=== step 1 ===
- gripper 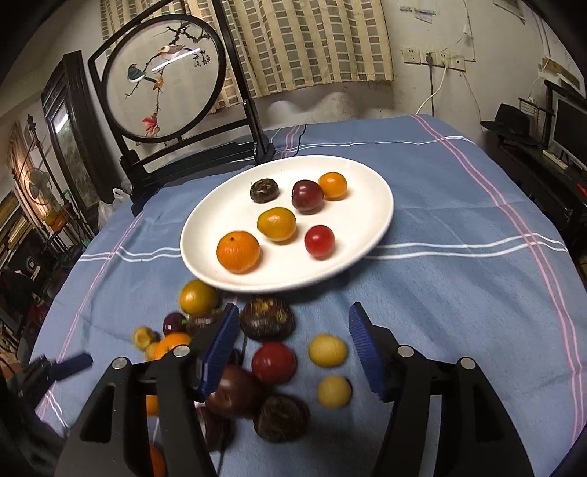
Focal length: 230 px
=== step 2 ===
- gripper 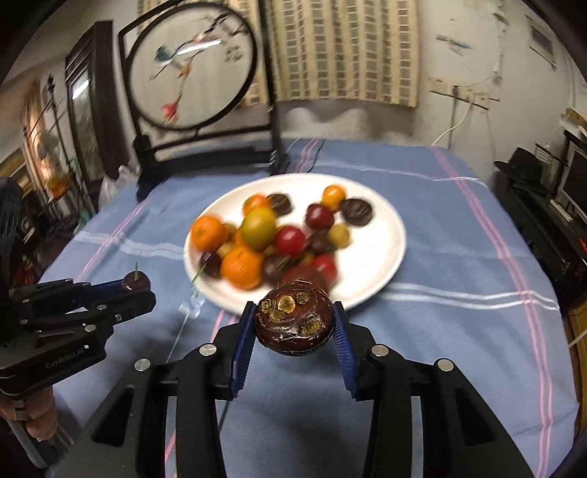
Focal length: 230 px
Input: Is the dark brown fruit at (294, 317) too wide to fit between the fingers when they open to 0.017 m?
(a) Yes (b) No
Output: a
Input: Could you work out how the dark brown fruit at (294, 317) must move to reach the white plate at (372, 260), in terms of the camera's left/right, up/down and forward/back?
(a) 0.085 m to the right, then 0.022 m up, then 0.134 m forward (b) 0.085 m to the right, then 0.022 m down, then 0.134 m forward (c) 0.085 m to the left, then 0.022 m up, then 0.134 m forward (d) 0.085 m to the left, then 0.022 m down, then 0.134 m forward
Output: a
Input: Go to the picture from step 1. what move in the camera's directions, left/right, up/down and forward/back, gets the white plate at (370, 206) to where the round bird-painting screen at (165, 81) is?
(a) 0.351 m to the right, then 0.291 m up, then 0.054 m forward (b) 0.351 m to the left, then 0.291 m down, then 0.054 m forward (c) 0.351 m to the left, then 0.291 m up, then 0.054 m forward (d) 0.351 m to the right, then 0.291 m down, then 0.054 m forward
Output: c
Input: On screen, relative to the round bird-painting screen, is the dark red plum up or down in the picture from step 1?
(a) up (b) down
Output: b
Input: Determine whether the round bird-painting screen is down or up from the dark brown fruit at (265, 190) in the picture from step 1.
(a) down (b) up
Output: b
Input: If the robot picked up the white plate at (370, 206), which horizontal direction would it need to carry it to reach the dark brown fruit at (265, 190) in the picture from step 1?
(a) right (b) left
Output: b
